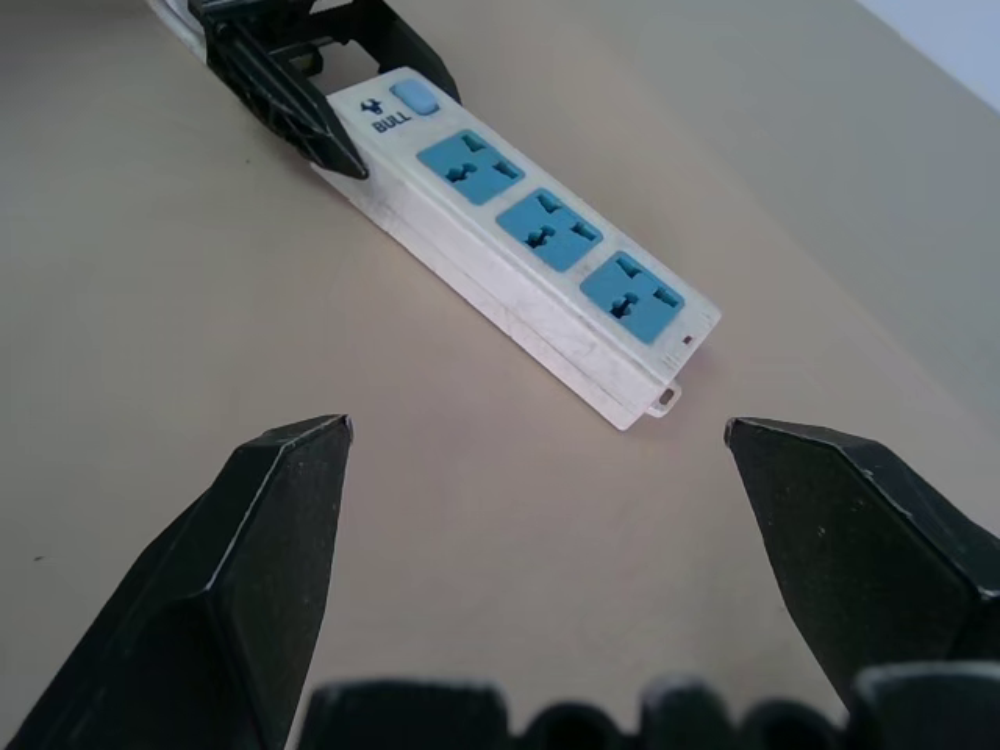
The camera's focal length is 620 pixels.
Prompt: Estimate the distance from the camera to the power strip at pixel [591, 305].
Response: approx. 0.224 m

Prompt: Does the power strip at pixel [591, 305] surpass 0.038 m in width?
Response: yes

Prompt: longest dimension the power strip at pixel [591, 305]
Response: approx. 0.168 m

